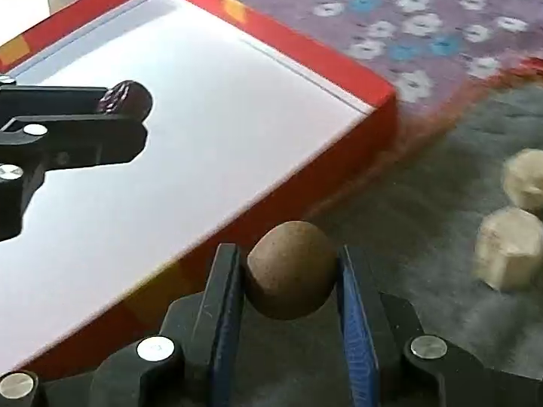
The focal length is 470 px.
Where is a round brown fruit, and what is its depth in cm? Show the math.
Location: (291, 264)
Edge pixels: (256, 307), (326, 236)
Size in the image = sqrt((326 - 256)^2 + (307 - 236)^2) = 100 px
Actual size ≈ 2.5 cm
Distance from the camera = focal length * actual size / size in the image = 470 * 2.5 / 100 = 11.8 cm
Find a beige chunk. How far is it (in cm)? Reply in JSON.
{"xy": [513, 240], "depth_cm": 15.6}
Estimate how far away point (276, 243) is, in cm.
11.3
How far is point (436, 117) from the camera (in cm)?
22.7
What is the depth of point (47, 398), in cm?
6.6
